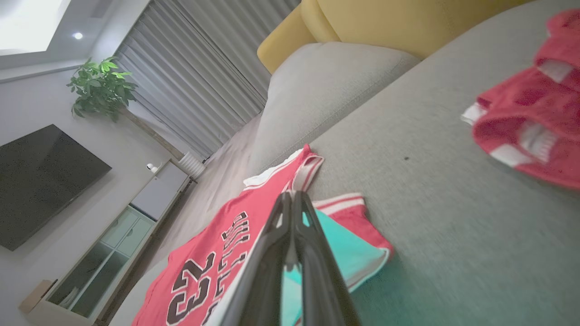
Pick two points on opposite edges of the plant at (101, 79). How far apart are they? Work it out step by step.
Actual span: about 67.9 cm
Opposite edges: (97, 113), (105, 59)
Span in pixels = sqrt((105 - 97)^2 + (113 - 59)^2) = 55 px
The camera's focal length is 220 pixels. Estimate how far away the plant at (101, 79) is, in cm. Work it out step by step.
Distance from the camera = focal length * actual span / span in pixels = 220 * 67.9 / 55 = 271.6 cm
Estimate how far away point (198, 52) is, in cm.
315.4
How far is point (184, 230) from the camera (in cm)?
198.7
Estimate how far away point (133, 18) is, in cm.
288.7
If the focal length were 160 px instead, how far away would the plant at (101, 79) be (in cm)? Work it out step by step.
Distance from the camera = focal length * actual span / span in pixels = 160 * 67.9 / 55 = 197.5 cm
